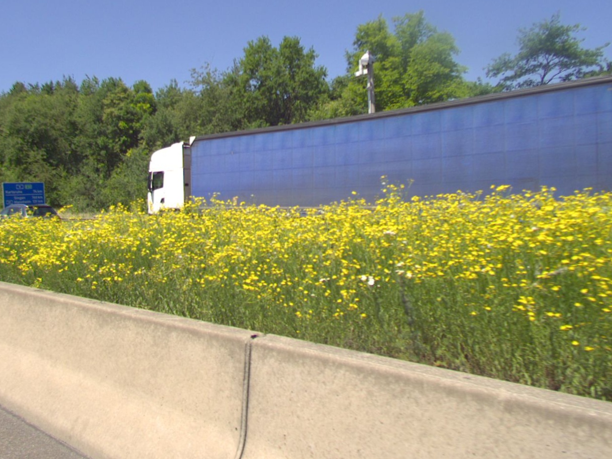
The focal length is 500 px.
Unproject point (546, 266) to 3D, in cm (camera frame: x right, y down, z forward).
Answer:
(103, 15, 231)

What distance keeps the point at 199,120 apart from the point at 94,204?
15.3 meters

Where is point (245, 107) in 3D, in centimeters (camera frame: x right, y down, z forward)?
(-603, -1175, 4880)

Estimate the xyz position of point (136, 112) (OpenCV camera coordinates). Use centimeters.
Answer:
(-2094, -1402, 5912)

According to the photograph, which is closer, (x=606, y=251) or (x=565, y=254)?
(x=606, y=251)

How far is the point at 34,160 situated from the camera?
6171 centimetres

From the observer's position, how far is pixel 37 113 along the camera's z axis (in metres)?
65.3

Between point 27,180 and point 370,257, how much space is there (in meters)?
71.9

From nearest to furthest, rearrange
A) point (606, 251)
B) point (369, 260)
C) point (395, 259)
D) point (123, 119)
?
point (606, 251)
point (395, 259)
point (369, 260)
point (123, 119)

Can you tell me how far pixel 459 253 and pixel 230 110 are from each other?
48.1m

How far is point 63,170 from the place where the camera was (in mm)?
68667

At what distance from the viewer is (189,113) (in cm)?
4997

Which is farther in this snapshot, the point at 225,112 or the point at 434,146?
the point at 225,112

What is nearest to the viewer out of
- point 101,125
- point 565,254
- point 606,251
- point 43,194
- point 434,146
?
point 606,251

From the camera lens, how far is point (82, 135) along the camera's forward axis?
6902 cm

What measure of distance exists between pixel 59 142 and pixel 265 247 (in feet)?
247

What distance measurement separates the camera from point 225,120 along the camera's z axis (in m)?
50.4

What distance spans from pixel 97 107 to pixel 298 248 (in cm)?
6443

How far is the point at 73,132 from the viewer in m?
69.6

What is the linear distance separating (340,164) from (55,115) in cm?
6615

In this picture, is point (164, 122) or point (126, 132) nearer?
point (164, 122)

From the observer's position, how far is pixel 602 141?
36.5 feet

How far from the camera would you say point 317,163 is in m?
15.2
